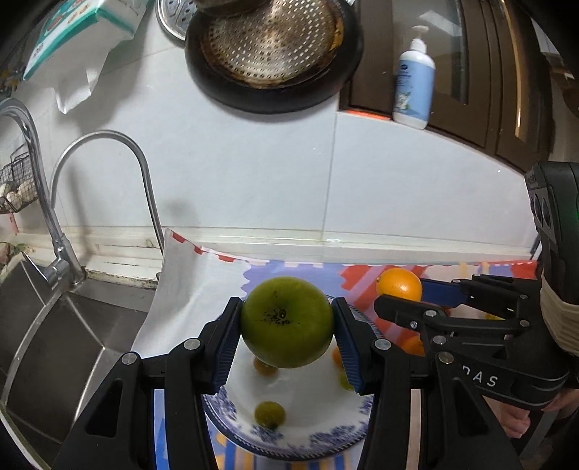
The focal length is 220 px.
Q: closest to cam between point (x=277, y=103) and point (x=222, y=217)?
A: Point (x=277, y=103)
Q: Could you estimate how far point (x=224, y=291) is from the camera? A rough figure will do.
A: Roughly 315 mm
Q: Report the depth value at point (x=147, y=236). A rough figure will do.
A: Roughly 350 mm
Q: Is point (x=126, y=229) nearer the camera than point (x=319, y=367), or is it the reverse?
A: Point (x=319, y=367)
Q: What distance is point (x=181, y=290) from the camera at? A rough figure will do.
A: Roughly 280 mm
